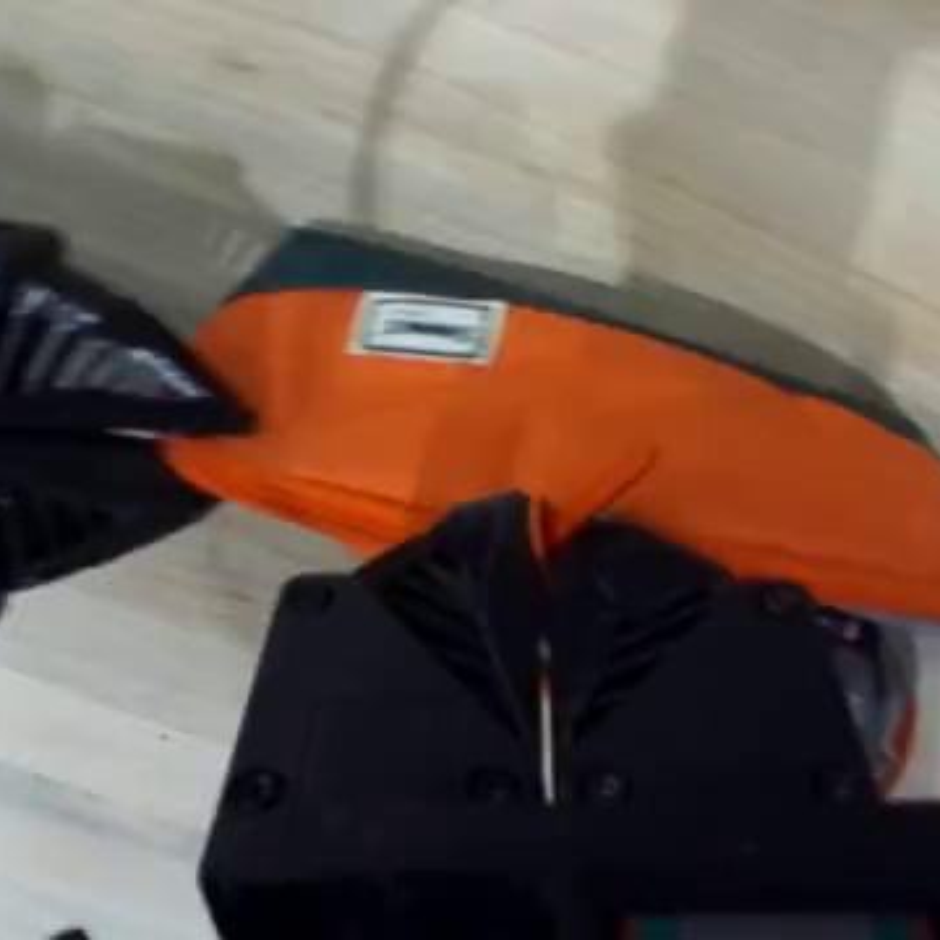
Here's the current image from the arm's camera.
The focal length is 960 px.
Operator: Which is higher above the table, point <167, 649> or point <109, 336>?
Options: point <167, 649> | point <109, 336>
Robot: point <109, 336>
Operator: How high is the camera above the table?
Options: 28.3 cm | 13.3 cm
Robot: 28.3 cm
